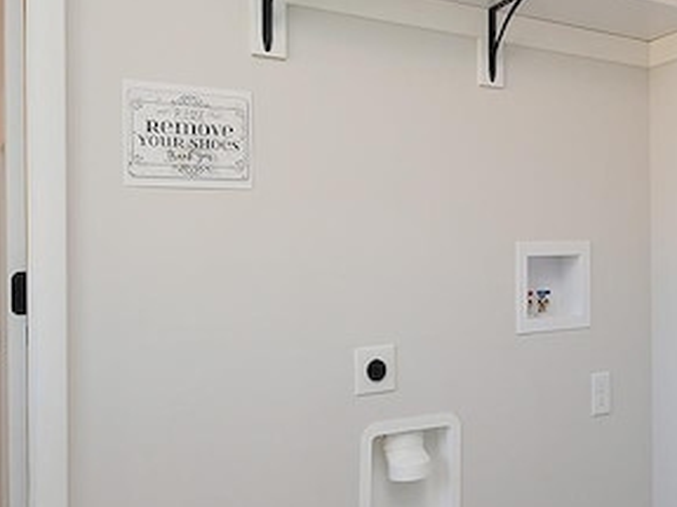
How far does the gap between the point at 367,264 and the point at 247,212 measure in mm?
332

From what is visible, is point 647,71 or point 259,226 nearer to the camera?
point 259,226

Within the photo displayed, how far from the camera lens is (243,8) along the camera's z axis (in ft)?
5.42

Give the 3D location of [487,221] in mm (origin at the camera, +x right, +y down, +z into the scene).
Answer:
(447, -94, 1888)

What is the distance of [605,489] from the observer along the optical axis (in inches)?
80.5

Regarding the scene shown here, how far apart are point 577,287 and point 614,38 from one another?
83cm

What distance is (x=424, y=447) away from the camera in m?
1.86

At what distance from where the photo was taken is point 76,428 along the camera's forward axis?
154cm

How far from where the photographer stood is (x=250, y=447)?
65.4 inches

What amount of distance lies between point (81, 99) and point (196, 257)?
41cm

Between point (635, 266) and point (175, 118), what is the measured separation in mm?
1494

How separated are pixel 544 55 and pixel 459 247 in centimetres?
67

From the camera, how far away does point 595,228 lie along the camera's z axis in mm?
2030

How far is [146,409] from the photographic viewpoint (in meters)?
1.59

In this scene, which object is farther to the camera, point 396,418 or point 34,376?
point 396,418

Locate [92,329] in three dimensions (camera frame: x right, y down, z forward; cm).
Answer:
(-50, 16, 155)

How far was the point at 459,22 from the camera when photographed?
1835mm

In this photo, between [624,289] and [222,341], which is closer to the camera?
[222,341]

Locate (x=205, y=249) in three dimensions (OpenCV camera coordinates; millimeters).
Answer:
(-288, -8, 1630)

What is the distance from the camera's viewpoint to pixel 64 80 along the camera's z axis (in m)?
1.52

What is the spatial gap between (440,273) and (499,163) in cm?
38
